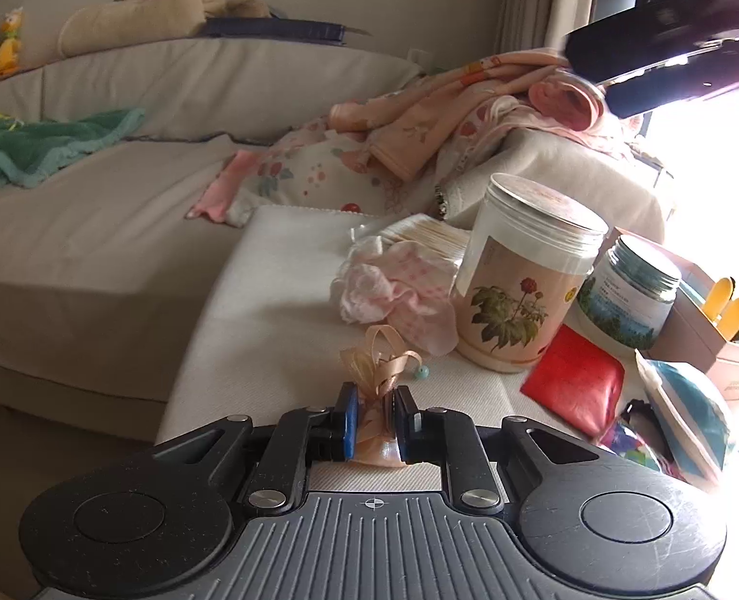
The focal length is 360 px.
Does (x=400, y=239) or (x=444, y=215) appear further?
(x=444, y=215)

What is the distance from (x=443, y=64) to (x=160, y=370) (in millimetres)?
1134

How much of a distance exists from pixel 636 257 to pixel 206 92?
36.09 inches

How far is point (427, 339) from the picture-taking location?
201mm

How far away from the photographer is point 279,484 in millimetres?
63

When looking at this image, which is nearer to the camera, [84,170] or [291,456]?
[291,456]

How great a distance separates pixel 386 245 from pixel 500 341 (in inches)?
3.42

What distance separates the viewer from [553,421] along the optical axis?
0.597 ft

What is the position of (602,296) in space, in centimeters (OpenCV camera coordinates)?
(18.2, -0.3, 24.1)

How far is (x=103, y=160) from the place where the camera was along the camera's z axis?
56.1 centimetres

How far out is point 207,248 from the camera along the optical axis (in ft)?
1.30

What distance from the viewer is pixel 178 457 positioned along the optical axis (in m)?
0.07

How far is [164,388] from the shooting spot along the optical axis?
0.42m

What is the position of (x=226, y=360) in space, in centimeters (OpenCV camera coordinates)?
(-7.4, 3.1, 17.7)

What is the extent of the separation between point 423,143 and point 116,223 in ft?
1.36

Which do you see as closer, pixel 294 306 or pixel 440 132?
pixel 294 306

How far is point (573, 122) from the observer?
1.067ft
